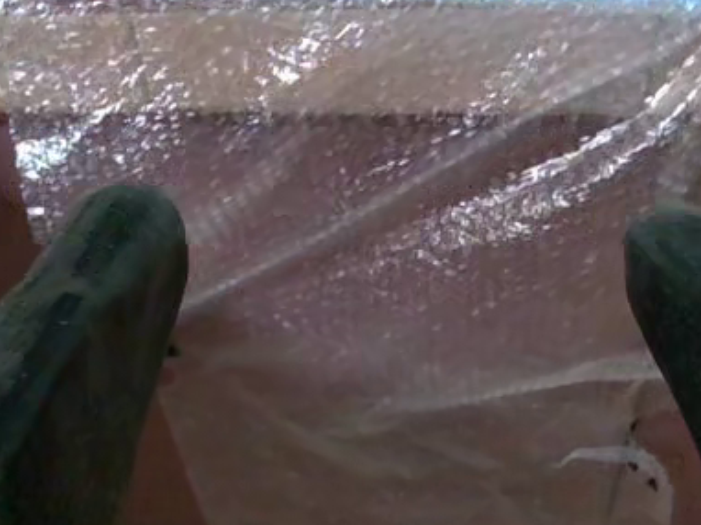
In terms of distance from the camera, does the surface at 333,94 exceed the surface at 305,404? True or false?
false

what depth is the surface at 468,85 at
39.5 centimeters

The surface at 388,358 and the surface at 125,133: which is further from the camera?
the surface at 388,358

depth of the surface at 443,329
54.4 centimeters

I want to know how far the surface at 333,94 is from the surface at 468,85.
7.6 centimeters

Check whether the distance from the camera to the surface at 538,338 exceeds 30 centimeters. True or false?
true

